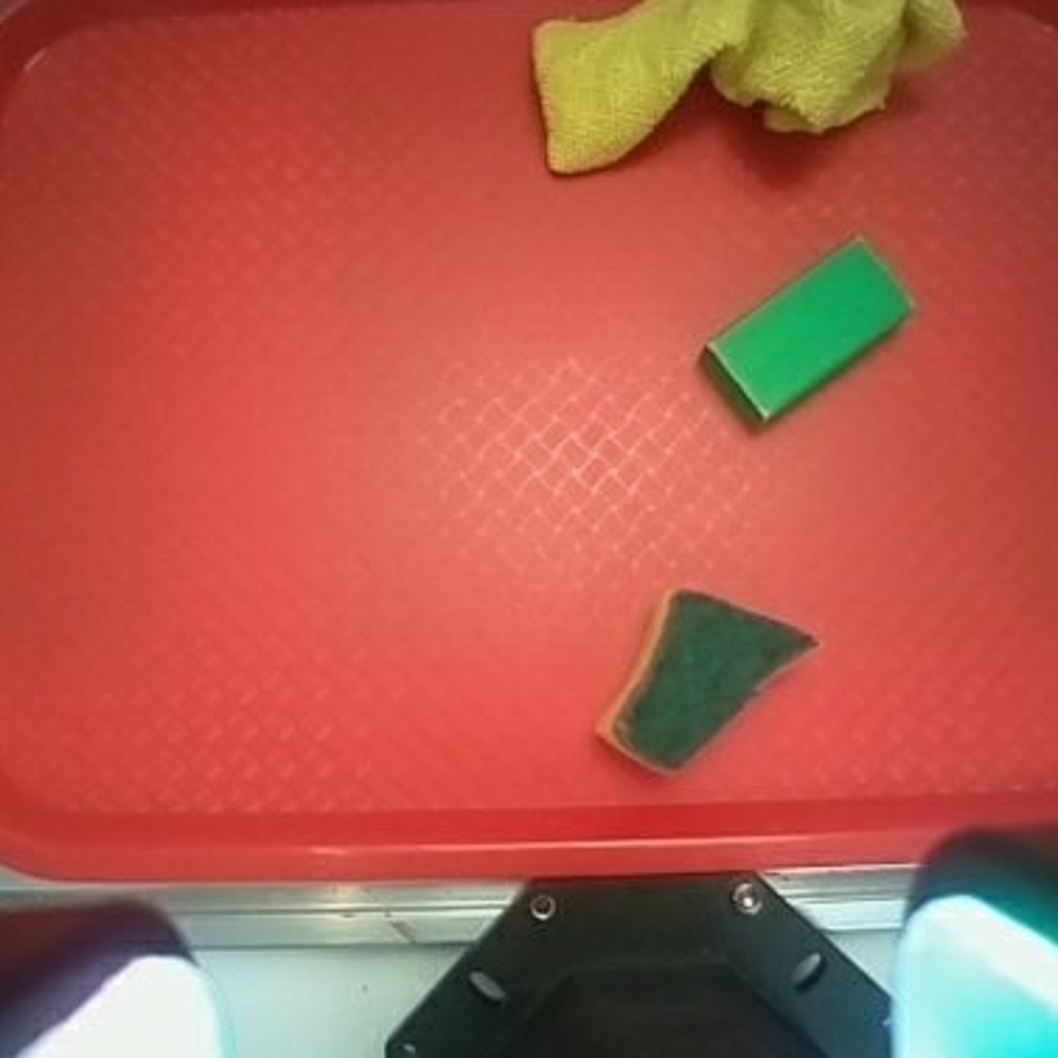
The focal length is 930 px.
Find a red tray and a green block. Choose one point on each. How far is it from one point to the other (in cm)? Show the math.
Red tray: pixel (225, 514), depth ≈ 29.3 cm
Green block: pixel (806, 329), depth ≈ 28.4 cm
Offset across the image ≈ 19.1 cm
Depth offset = 29.3 − 28.4 = 0.9 cm
Total distance = √(offset across the image² + depth offset²) = √(19.1² + 0.9²) = 19.1 cm
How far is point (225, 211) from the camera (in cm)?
29.9
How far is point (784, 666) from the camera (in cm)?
29.3
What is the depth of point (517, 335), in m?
0.298
